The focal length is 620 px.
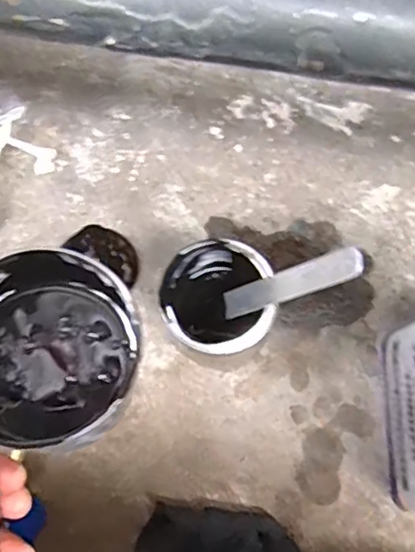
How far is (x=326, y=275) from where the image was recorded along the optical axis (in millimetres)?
473

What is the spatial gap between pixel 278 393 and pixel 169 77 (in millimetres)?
373

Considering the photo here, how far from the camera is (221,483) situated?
23.69 inches

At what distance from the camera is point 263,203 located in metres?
0.68

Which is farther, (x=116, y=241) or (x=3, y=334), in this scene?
(x=116, y=241)

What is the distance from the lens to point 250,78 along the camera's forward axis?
0.71 metres

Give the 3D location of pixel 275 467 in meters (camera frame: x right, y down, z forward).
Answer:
(0.065, 0.180, 0.605)

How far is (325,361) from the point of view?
63.2cm

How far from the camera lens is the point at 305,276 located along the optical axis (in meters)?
0.49

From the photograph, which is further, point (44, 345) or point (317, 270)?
point (317, 270)

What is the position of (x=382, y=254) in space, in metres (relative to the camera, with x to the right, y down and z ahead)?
(0.187, -0.024, 0.663)

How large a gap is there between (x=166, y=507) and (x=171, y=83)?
0.45 meters

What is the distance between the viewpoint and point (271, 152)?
693 millimetres

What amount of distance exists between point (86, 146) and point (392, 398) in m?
0.41

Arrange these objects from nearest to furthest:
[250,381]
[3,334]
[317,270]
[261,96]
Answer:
[3,334] < [317,270] < [250,381] < [261,96]

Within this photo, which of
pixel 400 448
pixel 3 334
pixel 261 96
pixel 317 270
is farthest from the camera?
pixel 261 96

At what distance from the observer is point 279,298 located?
1.703 feet

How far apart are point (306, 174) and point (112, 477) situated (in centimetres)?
37.0

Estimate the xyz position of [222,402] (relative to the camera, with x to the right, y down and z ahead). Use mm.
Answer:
(15, 122, 619)

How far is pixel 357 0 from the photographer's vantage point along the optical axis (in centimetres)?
22.8

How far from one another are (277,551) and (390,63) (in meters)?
0.46

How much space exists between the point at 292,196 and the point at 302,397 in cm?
21.4

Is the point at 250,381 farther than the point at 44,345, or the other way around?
the point at 250,381
